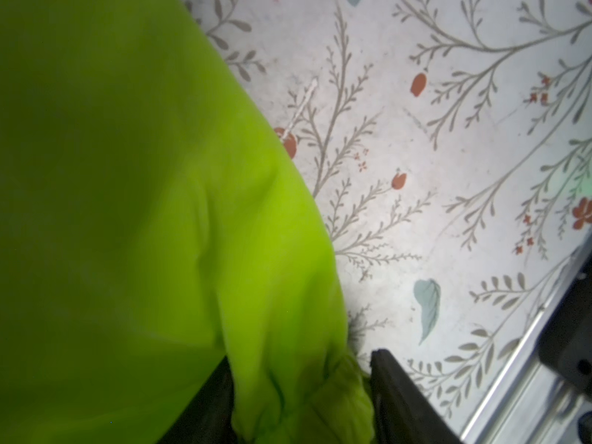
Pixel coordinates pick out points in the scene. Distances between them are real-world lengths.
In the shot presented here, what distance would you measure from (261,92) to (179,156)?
35mm

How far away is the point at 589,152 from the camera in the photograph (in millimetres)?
113

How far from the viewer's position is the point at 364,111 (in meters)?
0.096

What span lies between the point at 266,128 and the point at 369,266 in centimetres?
6.5

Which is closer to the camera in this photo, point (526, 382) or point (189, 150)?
point (189, 150)

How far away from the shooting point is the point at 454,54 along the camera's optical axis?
0.098m

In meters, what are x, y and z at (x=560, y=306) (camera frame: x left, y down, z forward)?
(-0.134, 0.040, 0.121)

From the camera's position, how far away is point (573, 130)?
0.361ft

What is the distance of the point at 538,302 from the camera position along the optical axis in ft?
0.389

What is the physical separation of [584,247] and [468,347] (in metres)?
0.076

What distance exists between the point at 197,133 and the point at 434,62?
0.095m

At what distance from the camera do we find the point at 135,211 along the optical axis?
8.6 cm

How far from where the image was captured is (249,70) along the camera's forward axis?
0.088 m

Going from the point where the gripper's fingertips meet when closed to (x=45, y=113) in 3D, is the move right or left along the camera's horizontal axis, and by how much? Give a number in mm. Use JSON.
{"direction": "left", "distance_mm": 81}

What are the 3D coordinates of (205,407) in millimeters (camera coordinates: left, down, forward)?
(23, 45, 66)

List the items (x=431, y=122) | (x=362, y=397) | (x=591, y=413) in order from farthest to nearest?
(x=591, y=413) → (x=431, y=122) → (x=362, y=397)

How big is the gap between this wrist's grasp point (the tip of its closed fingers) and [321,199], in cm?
5.9

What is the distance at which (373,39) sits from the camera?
9.3 centimetres

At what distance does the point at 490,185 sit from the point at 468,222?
1.8 centimetres

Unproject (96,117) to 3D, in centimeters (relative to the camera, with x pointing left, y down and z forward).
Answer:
(6.3, -3.1, 8.1)

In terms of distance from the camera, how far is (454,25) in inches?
3.80

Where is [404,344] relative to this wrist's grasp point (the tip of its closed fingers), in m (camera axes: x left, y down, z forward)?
(-0.045, 0.001, 0.014)

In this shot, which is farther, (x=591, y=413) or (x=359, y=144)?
(x=591, y=413)

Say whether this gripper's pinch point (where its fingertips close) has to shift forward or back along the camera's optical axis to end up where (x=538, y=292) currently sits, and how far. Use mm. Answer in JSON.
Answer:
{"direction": "forward", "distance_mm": 22}

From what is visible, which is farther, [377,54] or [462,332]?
[462,332]

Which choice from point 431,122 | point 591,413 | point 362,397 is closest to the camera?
point 362,397

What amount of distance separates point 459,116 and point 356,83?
4.7cm
